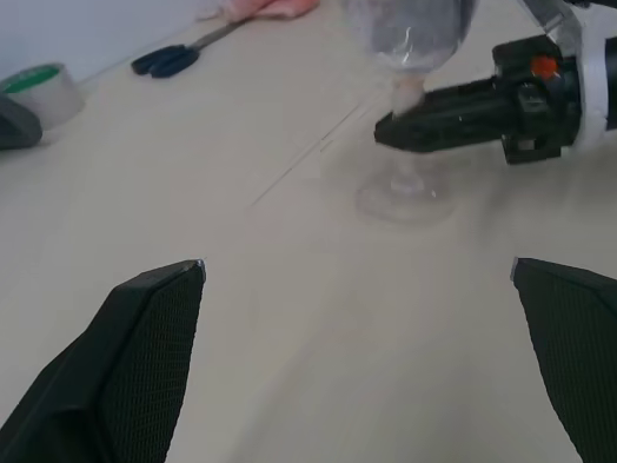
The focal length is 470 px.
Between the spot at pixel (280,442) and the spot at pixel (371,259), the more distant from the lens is the spot at pixel (371,259).
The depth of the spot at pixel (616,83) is 229 mm.
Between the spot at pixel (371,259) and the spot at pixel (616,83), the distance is 157 mm.
